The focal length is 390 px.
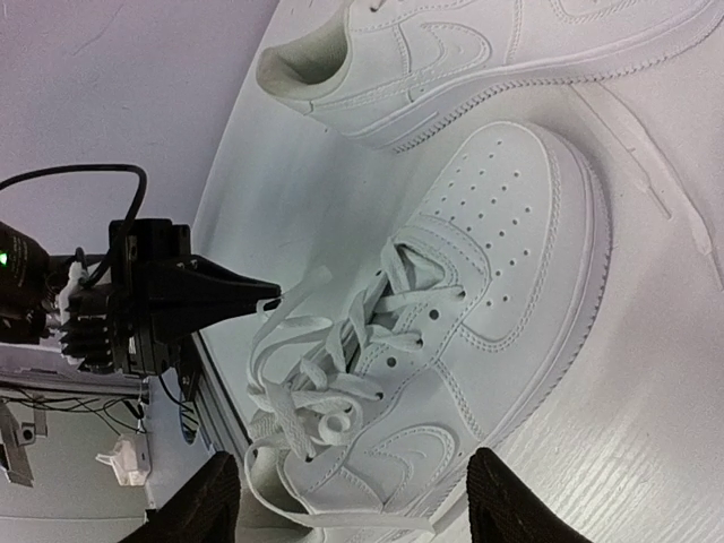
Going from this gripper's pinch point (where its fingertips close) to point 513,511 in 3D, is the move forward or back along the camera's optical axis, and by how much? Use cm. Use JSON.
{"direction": "back", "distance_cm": 3.1}

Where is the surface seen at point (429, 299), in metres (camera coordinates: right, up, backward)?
(0.029, -0.010, -0.150)

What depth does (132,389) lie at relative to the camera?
2.443ft

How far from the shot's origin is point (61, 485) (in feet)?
3.590

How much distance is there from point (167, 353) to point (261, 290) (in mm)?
76

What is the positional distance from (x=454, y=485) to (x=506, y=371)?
0.095 metres

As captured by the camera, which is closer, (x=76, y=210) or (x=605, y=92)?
(x=605, y=92)

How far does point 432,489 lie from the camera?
16.4 centimetres

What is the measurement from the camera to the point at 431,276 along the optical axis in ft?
0.519

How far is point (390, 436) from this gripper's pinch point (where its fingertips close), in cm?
5.8

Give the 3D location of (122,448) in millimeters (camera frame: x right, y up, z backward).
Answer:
(-517, -395, -706)

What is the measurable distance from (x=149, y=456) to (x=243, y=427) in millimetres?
522

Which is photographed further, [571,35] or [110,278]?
[110,278]

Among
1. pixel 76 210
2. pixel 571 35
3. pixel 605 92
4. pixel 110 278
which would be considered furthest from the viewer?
pixel 76 210

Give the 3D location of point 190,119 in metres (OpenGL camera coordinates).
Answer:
(-0.282, 0.265, -0.599)

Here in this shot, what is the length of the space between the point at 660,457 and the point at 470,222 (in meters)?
0.140

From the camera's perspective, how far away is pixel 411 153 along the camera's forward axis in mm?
273

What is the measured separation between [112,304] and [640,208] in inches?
9.66

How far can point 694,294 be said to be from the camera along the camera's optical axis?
0.125m

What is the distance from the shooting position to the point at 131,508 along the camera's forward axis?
4.274 feet

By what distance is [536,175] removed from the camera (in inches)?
5.67

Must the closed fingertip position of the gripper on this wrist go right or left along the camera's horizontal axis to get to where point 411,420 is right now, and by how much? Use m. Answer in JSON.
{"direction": "right", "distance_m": 0.021}

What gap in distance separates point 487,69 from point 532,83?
0.037m

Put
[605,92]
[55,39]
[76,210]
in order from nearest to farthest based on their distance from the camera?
[605,92] → [55,39] → [76,210]

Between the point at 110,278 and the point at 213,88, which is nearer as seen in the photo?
the point at 110,278

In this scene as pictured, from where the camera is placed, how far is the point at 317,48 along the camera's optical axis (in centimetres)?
23.0

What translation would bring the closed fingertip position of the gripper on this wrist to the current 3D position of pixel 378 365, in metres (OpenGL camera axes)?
(0.008, 0.014, -0.059)
